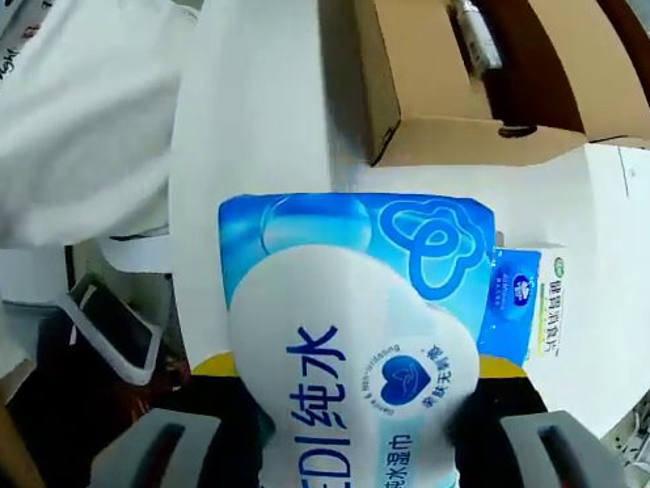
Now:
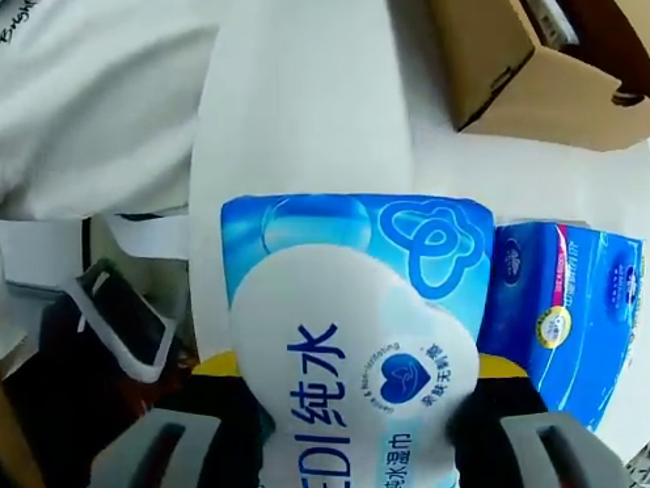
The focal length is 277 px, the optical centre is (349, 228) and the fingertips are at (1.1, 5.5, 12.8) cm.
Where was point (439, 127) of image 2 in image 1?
[359, 160]
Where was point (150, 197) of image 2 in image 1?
[133, 221]
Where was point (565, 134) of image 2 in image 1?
[473, 160]
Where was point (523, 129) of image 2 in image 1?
[428, 161]
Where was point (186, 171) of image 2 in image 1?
[164, 196]
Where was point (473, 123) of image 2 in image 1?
[379, 162]
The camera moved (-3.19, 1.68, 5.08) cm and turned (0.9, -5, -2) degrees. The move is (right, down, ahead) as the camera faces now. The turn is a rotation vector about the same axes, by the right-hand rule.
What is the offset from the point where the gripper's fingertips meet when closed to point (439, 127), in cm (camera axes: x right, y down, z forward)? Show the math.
In image 1: (359, 160)
Lens distortion: too large to triangulate
Estimated depth ≈ 16.2 cm
Right of the camera ≈ 5.7 cm
Down from the camera ≈ -6.4 cm
Offset = (right, down, depth) - fingertips = (5.7, -6.4, 16.2) - (1.1, 5.5, 12.8) = (4.6, -11.9, 3.4) cm
Is that point where the fingertips would close? no
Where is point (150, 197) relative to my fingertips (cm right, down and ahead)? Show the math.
In image 1: (133, 221)
Lens distortion: too large to triangulate
Estimated depth ≈ 23.2 cm
Right of the camera ≈ -20.8 cm
Down from the camera ≈ -3.2 cm
Offset = (right, down, depth) - fingertips = (-20.8, -3.2, 23.2) - (1.1, 5.5, 12.8) = (-21.9, -8.7, 10.4) cm
Is that point where the fingertips would close? no
